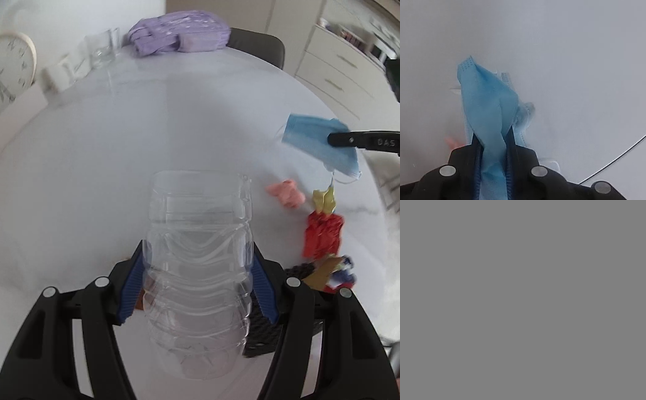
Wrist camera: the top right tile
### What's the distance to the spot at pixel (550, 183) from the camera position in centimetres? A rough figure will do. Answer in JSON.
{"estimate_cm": 7}

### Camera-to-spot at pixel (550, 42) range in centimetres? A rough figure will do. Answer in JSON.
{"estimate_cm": 26}

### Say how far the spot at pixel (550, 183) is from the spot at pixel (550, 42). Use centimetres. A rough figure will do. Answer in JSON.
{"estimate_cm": 21}

